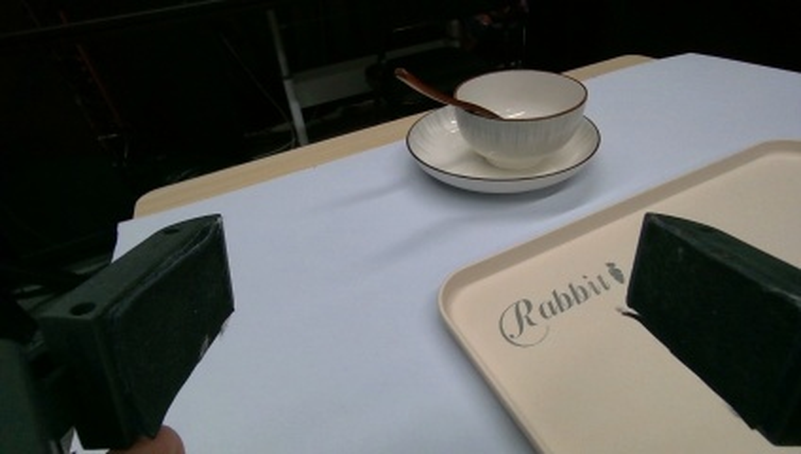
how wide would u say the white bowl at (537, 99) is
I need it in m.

0.105

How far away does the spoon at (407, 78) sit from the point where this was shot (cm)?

29.1

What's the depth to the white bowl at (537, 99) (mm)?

403

